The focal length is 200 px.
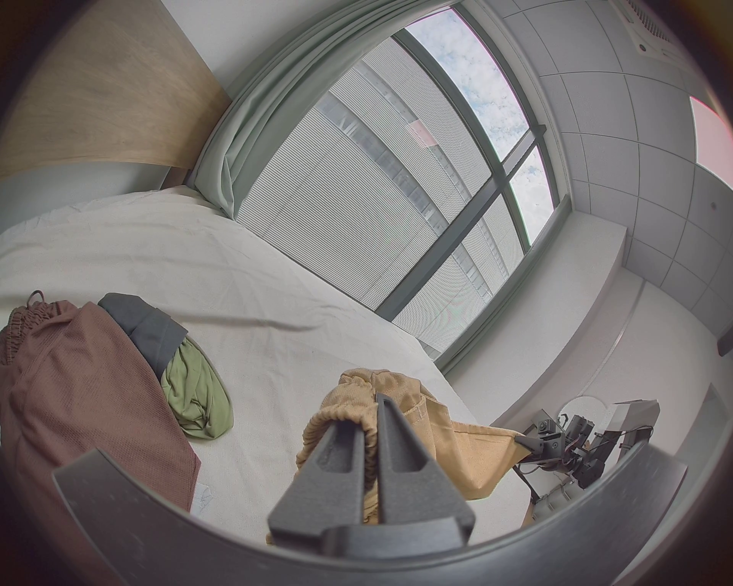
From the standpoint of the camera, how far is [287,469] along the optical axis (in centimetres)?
22.6

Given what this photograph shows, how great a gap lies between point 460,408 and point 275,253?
1.34 m

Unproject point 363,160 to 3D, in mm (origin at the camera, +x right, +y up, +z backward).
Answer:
(-18, 813, -1060)

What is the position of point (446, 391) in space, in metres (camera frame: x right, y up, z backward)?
(0.495, -0.596, -1.088)

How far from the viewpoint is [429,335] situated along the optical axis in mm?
1894

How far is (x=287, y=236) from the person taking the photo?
3.742ft

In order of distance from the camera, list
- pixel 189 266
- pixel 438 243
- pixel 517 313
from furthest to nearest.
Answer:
1. pixel 517 313
2. pixel 438 243
3. pixel 189 266

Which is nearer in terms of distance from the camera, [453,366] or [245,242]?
[245,242]

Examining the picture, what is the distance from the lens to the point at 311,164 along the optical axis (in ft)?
3.22

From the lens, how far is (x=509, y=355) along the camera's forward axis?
1.70 meters

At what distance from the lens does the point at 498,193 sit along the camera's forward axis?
1362 millimetres

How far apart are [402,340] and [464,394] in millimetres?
1229

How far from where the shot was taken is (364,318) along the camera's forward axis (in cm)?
114.5

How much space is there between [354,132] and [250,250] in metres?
0.90

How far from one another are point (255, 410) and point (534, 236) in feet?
9.18

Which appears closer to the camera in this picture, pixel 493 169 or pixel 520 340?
pixel 493 169

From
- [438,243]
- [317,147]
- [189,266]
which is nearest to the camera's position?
[189,266]

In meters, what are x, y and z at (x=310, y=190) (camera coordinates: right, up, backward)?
(-0.324, 0.611, -1.057)

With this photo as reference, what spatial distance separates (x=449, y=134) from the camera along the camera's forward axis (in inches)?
43.93

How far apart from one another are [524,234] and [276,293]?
94.97 inches

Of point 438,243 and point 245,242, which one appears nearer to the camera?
point 245,242

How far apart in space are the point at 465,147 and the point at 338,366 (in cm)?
171.4

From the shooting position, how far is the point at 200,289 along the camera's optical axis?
0.38m
